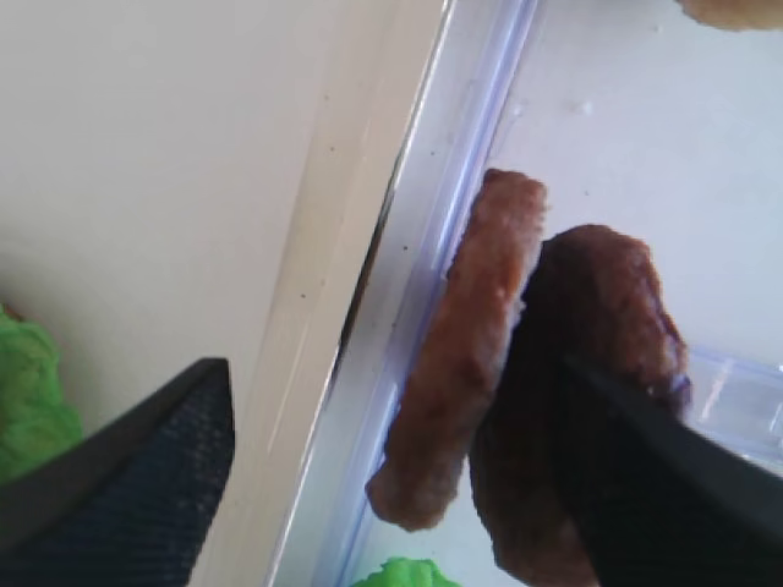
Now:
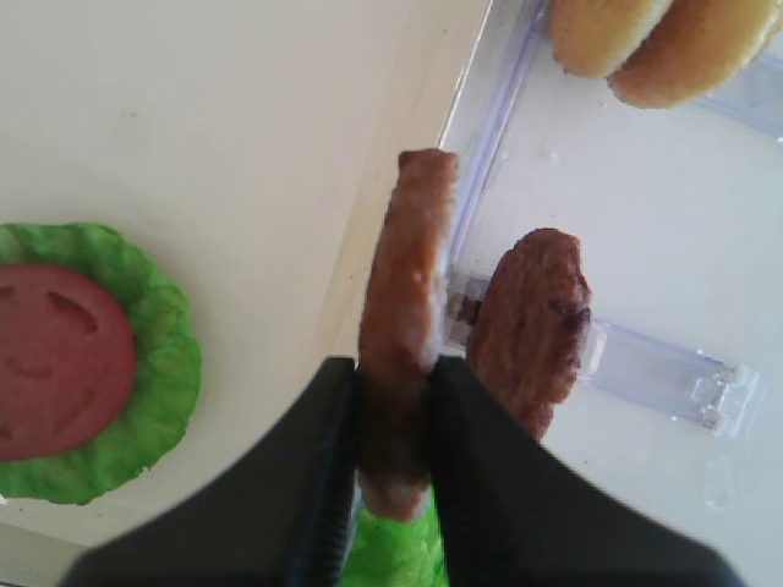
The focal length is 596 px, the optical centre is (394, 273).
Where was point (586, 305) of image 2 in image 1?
[684, 373]
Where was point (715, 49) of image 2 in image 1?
out of view
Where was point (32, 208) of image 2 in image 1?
out of view
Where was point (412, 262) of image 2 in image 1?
moved
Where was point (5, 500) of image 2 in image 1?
out of view
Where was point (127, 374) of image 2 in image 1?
out of view
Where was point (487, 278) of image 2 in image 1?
hidden
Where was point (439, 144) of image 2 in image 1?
[422, 97]
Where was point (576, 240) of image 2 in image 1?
[645, 247]
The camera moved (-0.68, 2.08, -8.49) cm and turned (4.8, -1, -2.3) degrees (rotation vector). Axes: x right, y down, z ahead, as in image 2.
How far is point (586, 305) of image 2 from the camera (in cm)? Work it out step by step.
Match in image 1: (684, 373)
Lens distortion: small
Corrected for the turn = (684, 373) rotated by (-4.8, 1, 2.3) degrees = (697, 439)
Shift in y = 439 − 305 = 134 px
Pixels from centre = 439 − 273 = 166 px
Depth = (focal length × move down − pixels from centre × move ahead) / shift = (596 × 2.08 − 166 × (-8.49)) / 134 = (1239.68 − (-1409.34)) / 134 = 2649.02 / 134 = 19.8 cm
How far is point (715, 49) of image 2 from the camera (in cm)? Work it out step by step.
Match in image 1: out of view, so can't triangulate
Estimated depth ≈ 20.7 cm
